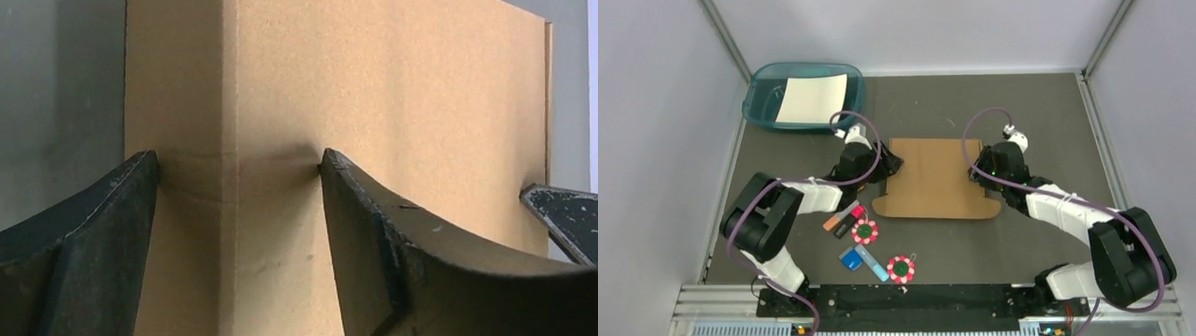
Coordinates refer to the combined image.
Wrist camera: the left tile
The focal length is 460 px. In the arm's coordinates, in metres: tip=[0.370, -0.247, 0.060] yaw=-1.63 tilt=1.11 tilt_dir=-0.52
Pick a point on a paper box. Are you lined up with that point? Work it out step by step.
Paper box: pixel (346, 56)
Where the gripper would land if lowered vertically: (237, 162)
Gap right in the image ≈ 0.032 m
Gap up in the image ≈ 0.036 m
Image right, in the arm's axes = (cos(yaw), sin(yaw)) = (cos(-1.63), sin(-1.63)) = (-0.059, -0.998)
Image up, in the arm's axes = (-sin(yaw), cos(yaw)) = (0.998, -0.059)
Move = gap right × image right + gap up × image up = 0.032 × (-0.059, -0.998) + 0.036 × (0.998, -0.059) = (0.034, -0.034) m
Target = tip + move = (0.370, -0.247) + (0.034, -0.034) = (0.404, -0.281) m
Distance to move = √(0.034² + (-0.034)²) = 0.048 m
Lined up (within 0.02 m)? 0.048 ≥ 0.02, so no
